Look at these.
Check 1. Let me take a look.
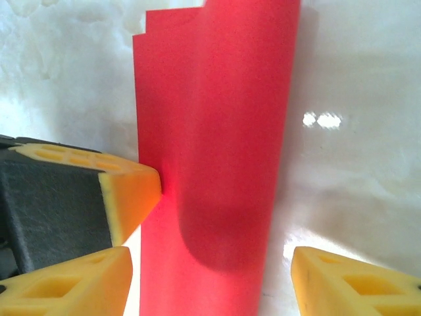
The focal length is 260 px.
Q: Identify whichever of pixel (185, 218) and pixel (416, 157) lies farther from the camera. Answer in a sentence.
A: Pixel (185, 218) lies farther out.
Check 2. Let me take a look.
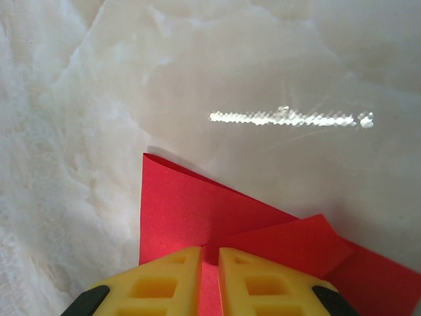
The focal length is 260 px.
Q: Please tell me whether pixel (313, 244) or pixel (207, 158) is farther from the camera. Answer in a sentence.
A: Pixel (207, 158) is the farther one.
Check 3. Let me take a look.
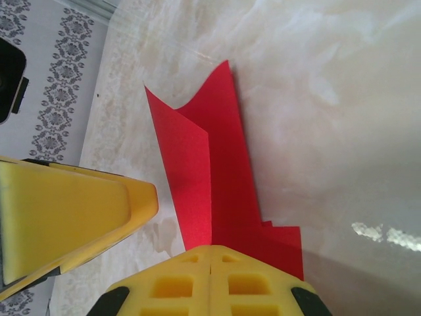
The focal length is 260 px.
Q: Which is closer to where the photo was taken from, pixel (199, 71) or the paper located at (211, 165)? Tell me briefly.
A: the paper located at (211, 165)
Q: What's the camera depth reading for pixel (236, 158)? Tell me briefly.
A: Estimated at 5.3 inches.
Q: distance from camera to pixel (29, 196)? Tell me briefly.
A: 3.0 inches from the camera.
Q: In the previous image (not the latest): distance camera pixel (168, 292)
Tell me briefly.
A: 2.8 inches or so.
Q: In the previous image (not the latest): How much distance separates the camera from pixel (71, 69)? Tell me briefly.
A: 5.0 inches from the camera.
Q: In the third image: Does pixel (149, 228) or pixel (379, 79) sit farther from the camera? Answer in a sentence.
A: That's pixel (149, 228).
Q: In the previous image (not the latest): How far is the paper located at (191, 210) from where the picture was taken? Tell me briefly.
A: 3.8 inches.
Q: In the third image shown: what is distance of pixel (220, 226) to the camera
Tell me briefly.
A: Roughly 5.3 inches from the viewpoint.
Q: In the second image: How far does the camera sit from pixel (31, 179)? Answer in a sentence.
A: Pixel (31, 179) sits about 7.4 inches away.
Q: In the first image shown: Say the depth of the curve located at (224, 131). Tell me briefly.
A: 3.6 inches.
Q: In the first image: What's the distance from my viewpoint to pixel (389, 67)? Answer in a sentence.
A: The depth is 3.3 inches.
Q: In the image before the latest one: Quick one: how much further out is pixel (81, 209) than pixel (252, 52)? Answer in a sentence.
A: It's 3.1 inches farther away.
